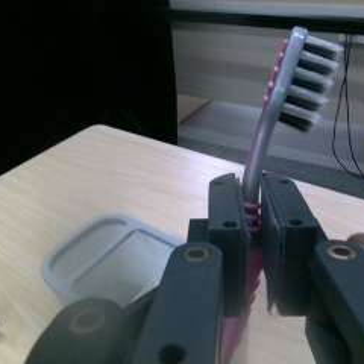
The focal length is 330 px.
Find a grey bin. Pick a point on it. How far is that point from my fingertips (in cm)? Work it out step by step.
Where the fingertips would meet: at (245, 207), depth ≈ 11.2 cm
Grey bin: at (102, 258), depth ≈ 24.5 cm
Forward = object depth - fingertip depth = 24.5 - 11.2 = 13.3 cm
Right of the fingertips ≈ -9.6 cm
Down from the fingertips ≈ 4.9 cm
Total distance = √(forward² + right² + down²) = √(13.3² + (-9.6)² + 4.9²) = 17.1 cm
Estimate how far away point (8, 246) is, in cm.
41.3
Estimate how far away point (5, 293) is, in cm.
35.6
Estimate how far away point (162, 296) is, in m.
0.058
